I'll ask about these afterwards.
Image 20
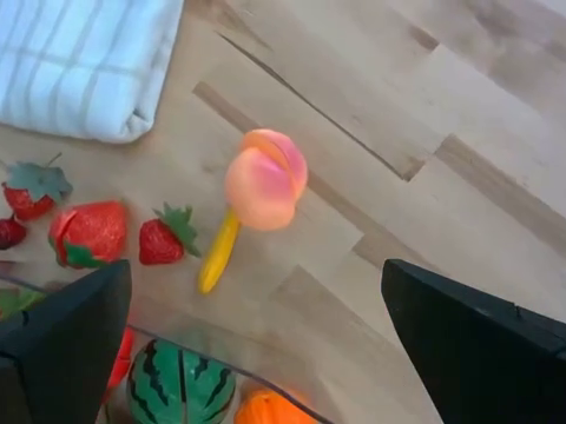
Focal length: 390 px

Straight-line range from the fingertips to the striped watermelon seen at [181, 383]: 5in.
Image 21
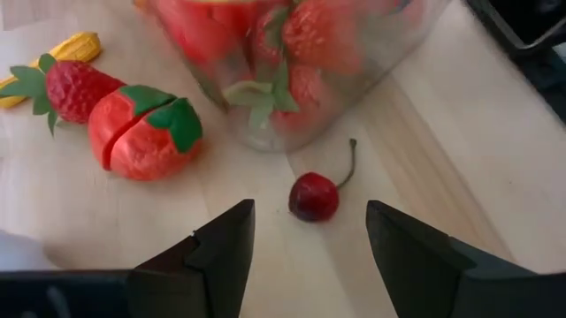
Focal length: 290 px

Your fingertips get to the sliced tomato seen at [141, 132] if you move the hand 3in to the left, 1in up and 0in forward.
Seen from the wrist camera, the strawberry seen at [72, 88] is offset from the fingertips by 4in to the left.
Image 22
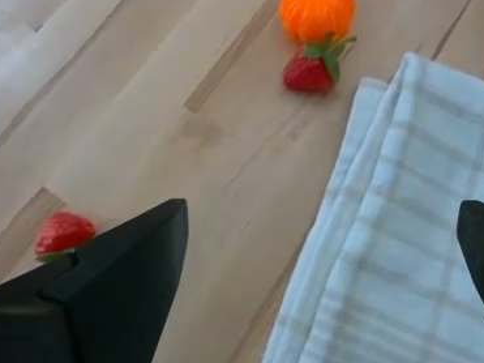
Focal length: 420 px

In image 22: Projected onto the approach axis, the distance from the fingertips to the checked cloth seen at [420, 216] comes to 4in.
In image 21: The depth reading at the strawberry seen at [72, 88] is 5in.
